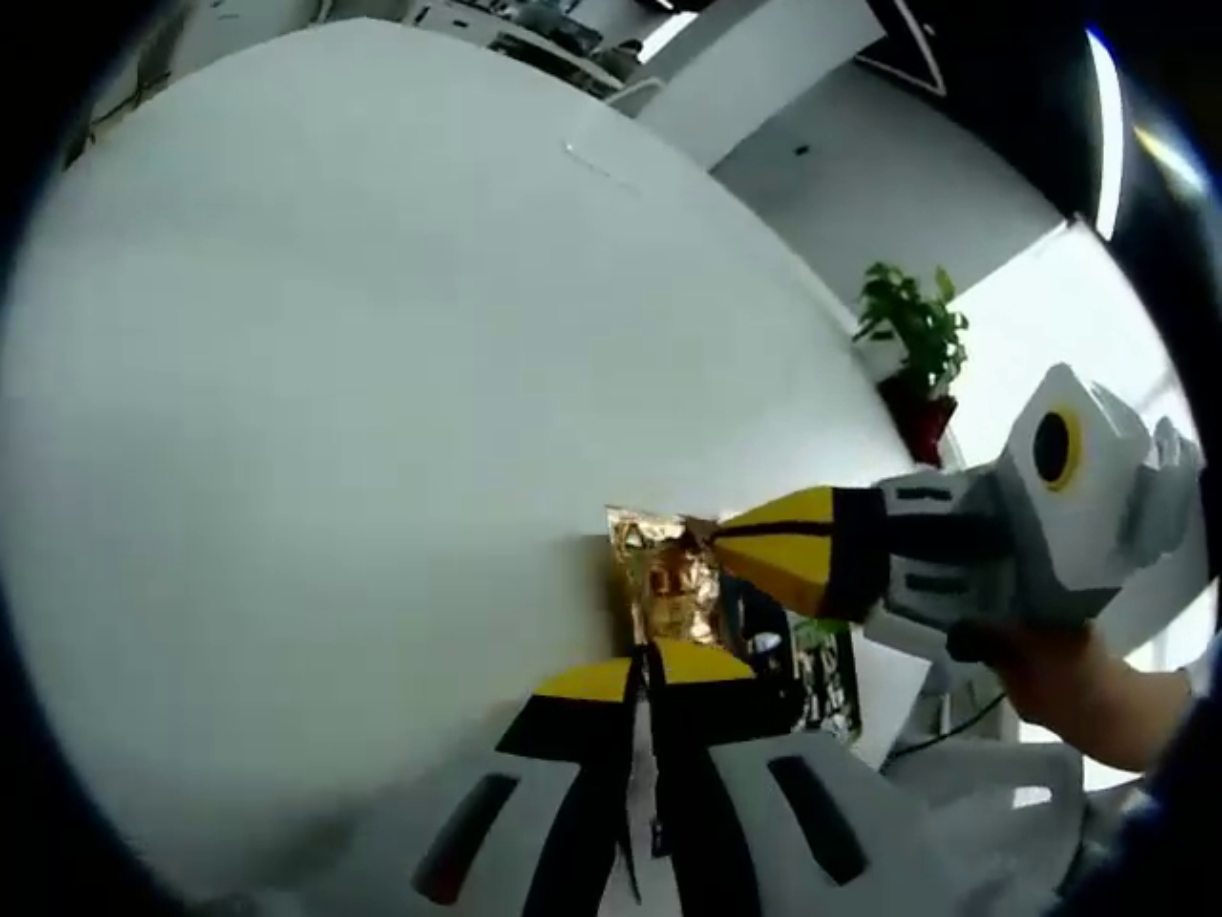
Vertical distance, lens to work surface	11.1cm
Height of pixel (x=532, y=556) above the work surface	0.0cm
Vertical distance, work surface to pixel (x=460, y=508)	0.0cm
